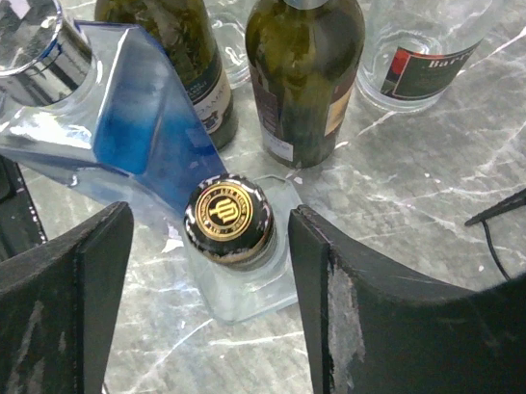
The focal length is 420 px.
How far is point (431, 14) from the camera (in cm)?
30.2
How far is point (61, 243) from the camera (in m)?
0.10
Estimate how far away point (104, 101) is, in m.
0.15
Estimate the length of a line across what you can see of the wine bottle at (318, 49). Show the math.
True span ~ 6.9 cm
Edges: (247, 49), (361, 49)
Span in pixels = 361 - 247 = 114 px
